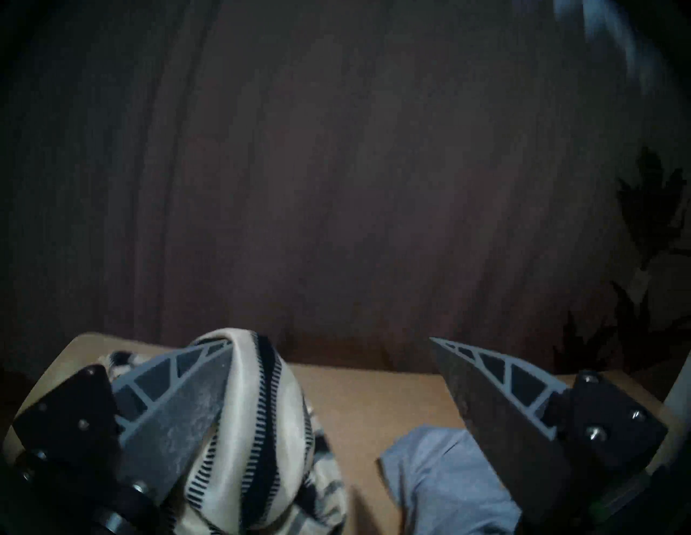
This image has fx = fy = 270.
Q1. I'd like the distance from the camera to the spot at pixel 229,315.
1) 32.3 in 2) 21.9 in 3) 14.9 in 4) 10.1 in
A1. 1)

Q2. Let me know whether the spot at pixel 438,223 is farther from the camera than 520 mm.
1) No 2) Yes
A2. 2)

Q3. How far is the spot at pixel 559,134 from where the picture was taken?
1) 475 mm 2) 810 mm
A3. 2)

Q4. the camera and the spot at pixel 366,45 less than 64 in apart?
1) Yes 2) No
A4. 1)

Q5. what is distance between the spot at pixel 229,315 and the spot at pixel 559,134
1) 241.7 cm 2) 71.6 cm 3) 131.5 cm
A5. 3)

